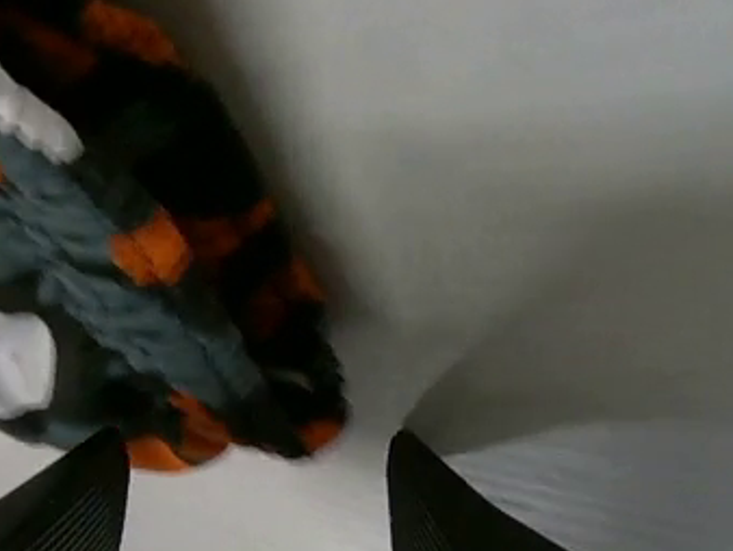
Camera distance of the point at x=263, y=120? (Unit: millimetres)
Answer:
115 millimetres
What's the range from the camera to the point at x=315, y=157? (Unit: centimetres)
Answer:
11.4 centimetres
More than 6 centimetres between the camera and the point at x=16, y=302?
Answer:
Yes
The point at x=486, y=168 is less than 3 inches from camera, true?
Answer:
No
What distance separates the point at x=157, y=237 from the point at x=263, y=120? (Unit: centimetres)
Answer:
2.5 centimetres
